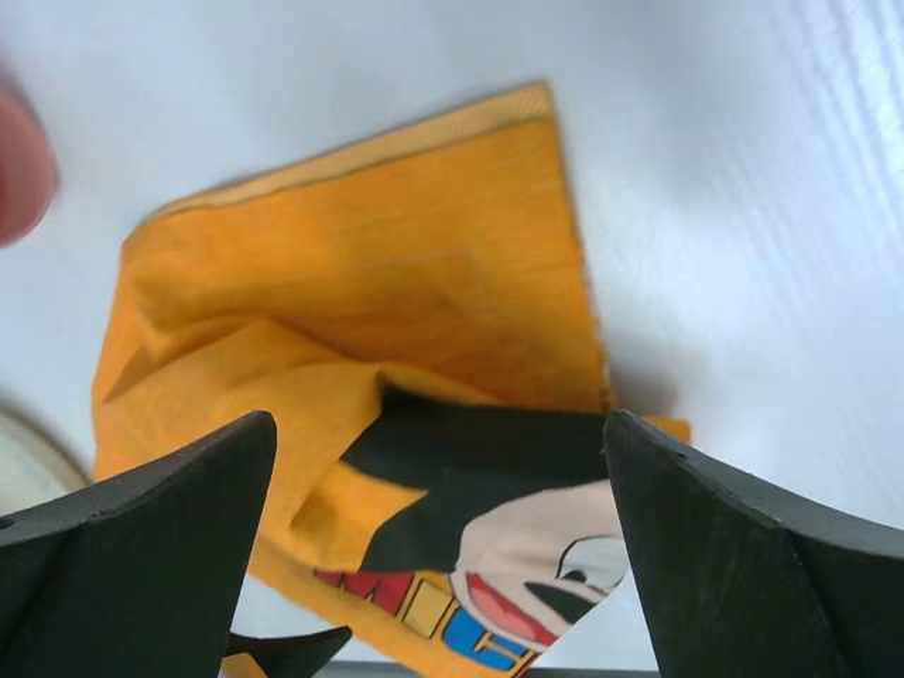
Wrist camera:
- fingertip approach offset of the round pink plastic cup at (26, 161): 8 inches
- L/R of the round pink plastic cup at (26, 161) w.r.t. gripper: Left
